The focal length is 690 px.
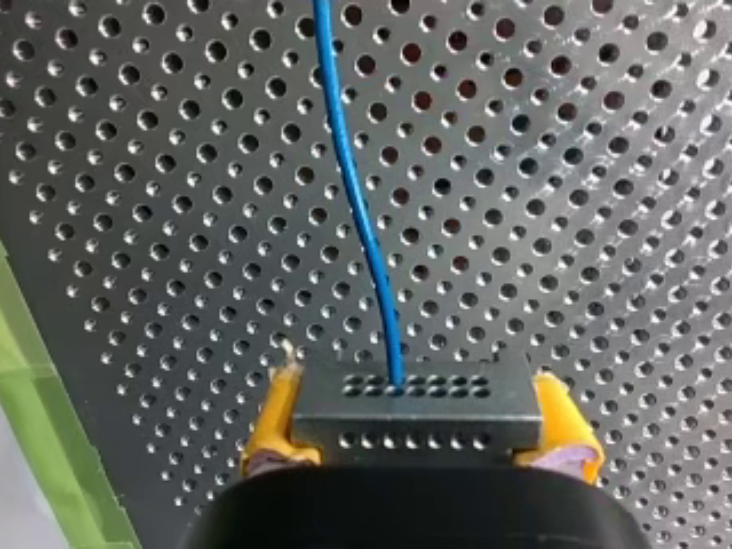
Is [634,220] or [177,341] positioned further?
[177,341]

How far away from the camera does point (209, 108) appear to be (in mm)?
311

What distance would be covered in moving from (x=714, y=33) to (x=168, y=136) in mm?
239

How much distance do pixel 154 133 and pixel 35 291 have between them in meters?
0.108

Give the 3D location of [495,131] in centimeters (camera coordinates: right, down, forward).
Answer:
(5.7, -6.4, 30.5)

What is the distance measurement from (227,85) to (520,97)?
127 mm

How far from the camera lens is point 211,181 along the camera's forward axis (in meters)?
0.325

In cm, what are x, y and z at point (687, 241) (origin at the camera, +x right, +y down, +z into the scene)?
(15.2, -1.6, 31.9)

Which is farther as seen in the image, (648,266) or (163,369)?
(163,369)

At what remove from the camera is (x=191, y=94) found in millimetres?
309

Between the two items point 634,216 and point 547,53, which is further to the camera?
point 634,216

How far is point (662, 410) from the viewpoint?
361 millimetres

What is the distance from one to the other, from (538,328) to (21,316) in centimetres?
26.3

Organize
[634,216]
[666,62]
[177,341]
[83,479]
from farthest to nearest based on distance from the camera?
[83,479] → [177,341] → [634,216] → [666,62]

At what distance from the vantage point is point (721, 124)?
296 millimetres

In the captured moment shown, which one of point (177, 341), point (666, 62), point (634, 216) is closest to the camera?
point (666, 62)

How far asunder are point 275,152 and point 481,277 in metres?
0.116

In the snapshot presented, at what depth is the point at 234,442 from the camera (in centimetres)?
38.8

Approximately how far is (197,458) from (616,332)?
9.45 inches

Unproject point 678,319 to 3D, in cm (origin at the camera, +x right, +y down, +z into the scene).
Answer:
(15.6, 2.2, 33.7)

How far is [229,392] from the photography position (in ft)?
1.227

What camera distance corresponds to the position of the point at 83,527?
42.4cm

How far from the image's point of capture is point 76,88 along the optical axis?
1.023 ft
